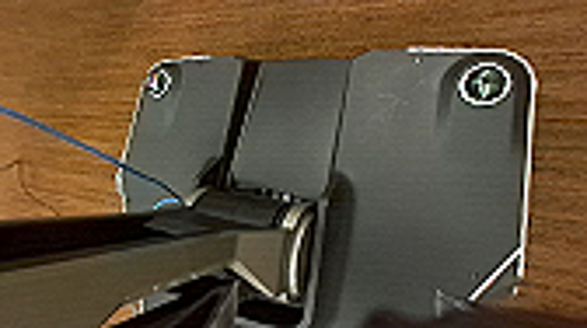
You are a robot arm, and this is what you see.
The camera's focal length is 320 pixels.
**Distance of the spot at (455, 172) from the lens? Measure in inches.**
15.6 in.

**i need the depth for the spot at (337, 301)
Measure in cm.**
40.4 cm.

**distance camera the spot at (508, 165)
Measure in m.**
0.374 m.

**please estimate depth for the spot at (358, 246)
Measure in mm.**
411 mm.

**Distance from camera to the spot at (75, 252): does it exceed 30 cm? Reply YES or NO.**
NO.

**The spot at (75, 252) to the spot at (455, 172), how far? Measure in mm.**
395 mm.

